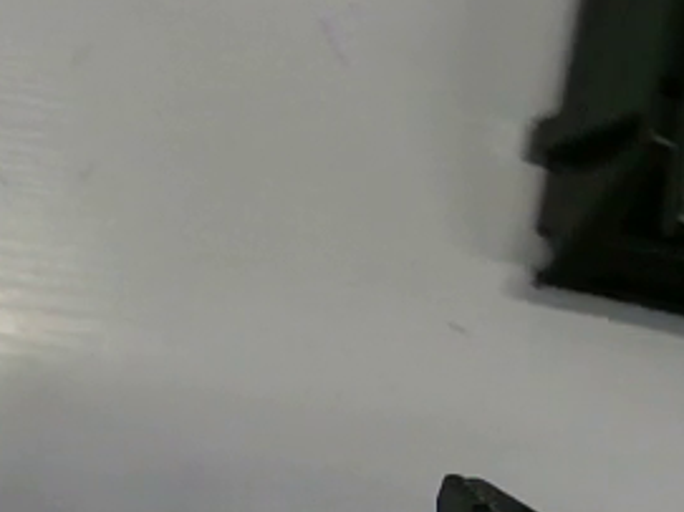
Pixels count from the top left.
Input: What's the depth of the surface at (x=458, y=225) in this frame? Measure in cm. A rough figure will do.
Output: Looks like 37 centimeters.
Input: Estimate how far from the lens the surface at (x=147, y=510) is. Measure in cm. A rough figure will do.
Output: Around 32 centimeters.
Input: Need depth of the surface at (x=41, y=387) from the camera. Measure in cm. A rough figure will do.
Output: About 32 centimeters.
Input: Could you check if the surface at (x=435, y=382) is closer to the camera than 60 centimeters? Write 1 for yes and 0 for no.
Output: 1
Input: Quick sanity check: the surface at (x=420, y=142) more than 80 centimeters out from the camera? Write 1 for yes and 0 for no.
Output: 0
